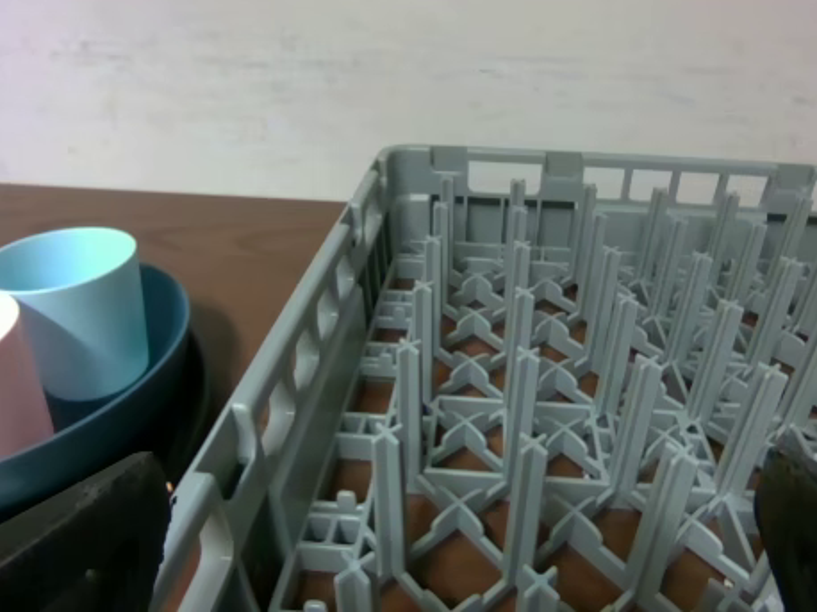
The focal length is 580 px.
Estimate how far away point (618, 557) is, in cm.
26.3
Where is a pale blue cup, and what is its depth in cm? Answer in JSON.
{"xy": [100, 297], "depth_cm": 31.3}
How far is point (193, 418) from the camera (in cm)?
32.6
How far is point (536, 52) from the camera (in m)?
0.532
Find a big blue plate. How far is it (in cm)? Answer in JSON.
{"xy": [100, 423], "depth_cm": 27.3}
